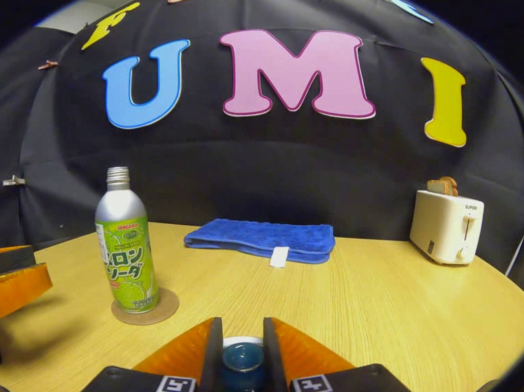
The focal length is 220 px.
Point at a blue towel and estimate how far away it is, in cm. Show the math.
Pixel: (245, 236)
Opposite edges: (186, 236), (334, 244)
Size in the image = √((334 − 186)² + (244 − 236)²) = 148 px
Real size ≈ 37.3 cm
Distance = focal length × real size / size in the image = 220 × 37.3 / 148 = 55.4 cm
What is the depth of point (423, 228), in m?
0.430
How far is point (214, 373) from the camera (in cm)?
8.0
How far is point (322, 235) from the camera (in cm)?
54.9
